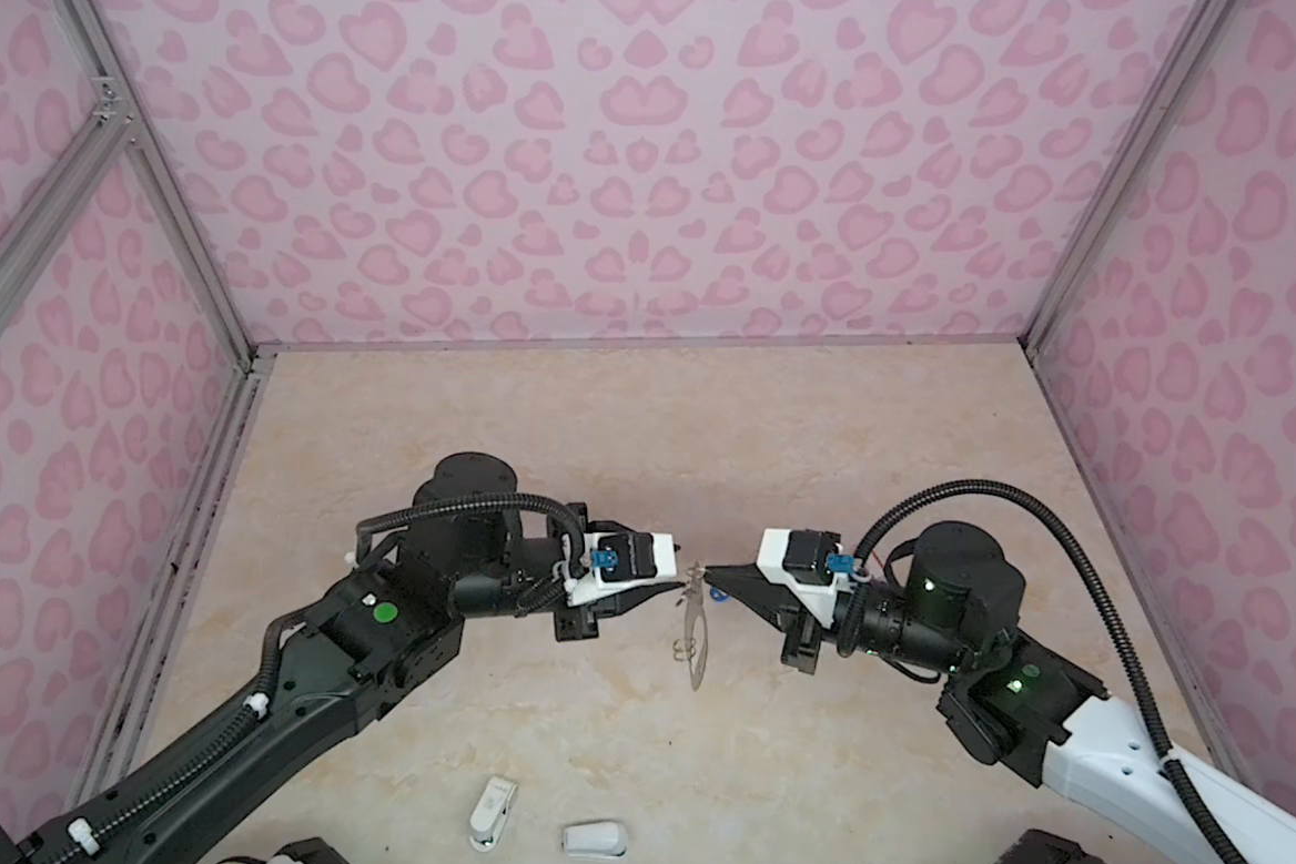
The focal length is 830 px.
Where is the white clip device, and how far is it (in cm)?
(487, 820), 78.3 cm
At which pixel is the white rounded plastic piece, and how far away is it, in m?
(586, 840), 0.785 m
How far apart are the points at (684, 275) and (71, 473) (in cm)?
78.3
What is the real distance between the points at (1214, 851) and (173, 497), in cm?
111.6
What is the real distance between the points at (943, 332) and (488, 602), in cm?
92.8
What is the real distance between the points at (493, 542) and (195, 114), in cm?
72.6
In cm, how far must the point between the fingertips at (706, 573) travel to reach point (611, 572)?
16.5
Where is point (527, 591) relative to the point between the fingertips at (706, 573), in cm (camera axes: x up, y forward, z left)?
0.5, -9.2, 14.2
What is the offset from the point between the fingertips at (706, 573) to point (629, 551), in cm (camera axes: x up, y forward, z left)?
4.3, -15.0, 7.0
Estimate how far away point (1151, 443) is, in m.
1.031
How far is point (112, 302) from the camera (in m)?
0.965
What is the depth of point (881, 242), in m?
1.129
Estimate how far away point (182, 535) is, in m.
1.085
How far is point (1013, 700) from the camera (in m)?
0.561
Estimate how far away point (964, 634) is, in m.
0.577
